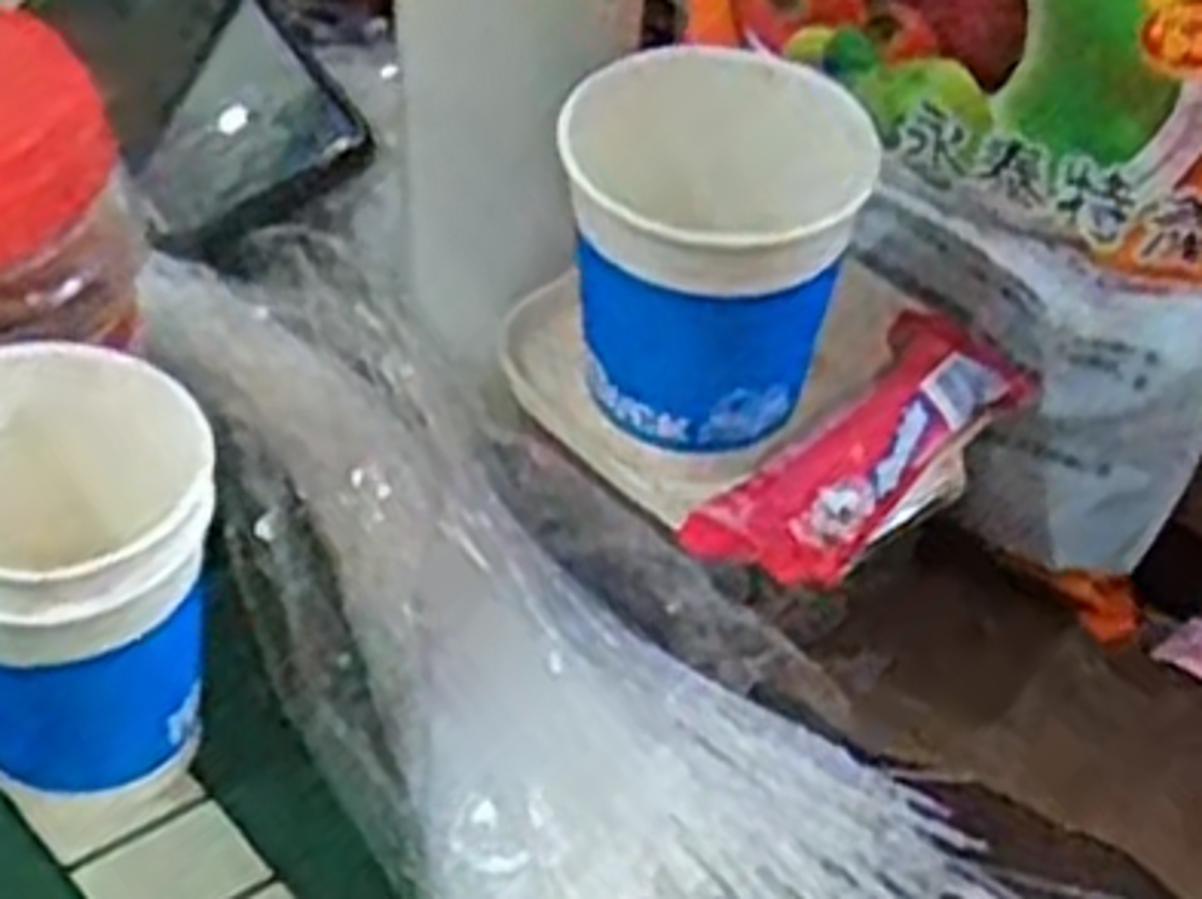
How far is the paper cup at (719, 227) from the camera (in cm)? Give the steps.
Edge pixels: (719, 46), (719, 460)
True span ≈ 9.8 cm
Span in the image = 460 − 46 = 414 px
Focal length ≈ 1990 px
Distance = focal length × true span / span in the image = 1990 × 9.8 / 414 = 47.1 cm
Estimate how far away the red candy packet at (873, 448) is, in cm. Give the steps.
Edge pixels: (720, 562), (964, 331)
True span ≈ 8.2 cm
Span in the image = √((964 − 720)² + (562 − 331)²) = 336 px
Distance = focal length × true span / span in the image = 1990 × 8.2 / 336 = 48.6 cm
